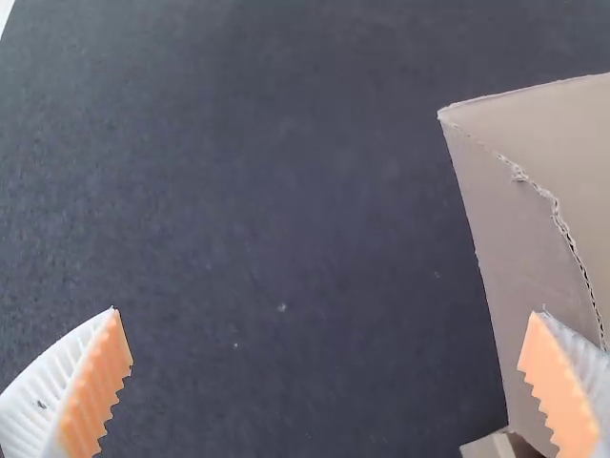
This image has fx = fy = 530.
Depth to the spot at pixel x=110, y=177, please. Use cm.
Its depth is about 37.1 centimeters.
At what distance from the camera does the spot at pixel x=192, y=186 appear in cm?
About 36.1 centimeters from the camera.
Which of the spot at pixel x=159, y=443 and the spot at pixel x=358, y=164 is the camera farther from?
Farther: the spot at pixel x=358, y=164
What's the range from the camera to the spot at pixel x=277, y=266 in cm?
About 32.8 centimeters from the camera.
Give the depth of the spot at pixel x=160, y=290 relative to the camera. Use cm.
The depth is 32.5 centimeters.
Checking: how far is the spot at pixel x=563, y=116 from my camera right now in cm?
Roughly 18.0 centimeters from the viewpoint.
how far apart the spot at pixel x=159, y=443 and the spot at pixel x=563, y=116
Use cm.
About 27.4 centimeters, straight-line.
